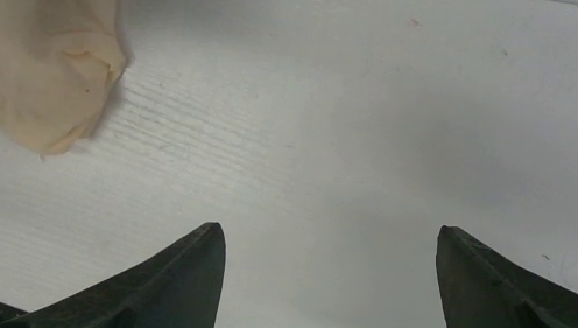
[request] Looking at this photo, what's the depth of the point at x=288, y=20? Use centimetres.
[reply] 24.7 centimetres
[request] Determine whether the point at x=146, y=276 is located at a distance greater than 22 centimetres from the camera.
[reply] No
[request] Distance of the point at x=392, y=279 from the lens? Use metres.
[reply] 0.274 metres
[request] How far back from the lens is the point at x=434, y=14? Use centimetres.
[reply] 23.8 centimetres
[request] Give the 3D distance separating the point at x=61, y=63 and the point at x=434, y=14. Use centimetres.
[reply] 18.4 centimetres
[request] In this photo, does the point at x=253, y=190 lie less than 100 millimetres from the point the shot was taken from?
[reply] No
